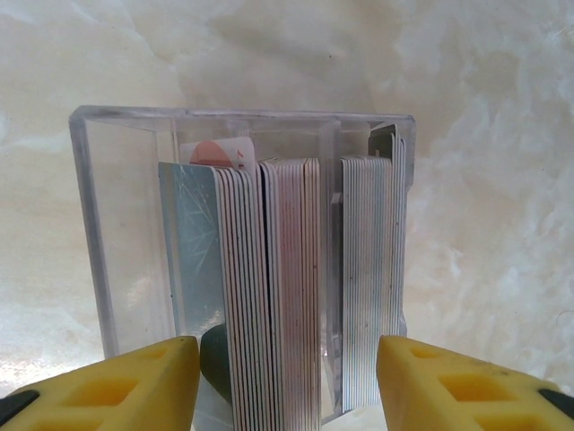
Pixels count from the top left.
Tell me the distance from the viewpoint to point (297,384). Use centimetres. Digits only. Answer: 9.7
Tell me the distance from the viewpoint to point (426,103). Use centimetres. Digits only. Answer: 17.4
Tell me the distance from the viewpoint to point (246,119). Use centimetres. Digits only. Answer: 14.1
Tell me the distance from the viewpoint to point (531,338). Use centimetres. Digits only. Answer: 23.6
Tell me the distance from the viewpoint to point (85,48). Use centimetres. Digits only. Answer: 12.2
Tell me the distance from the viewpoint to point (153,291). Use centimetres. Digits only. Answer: 14.4
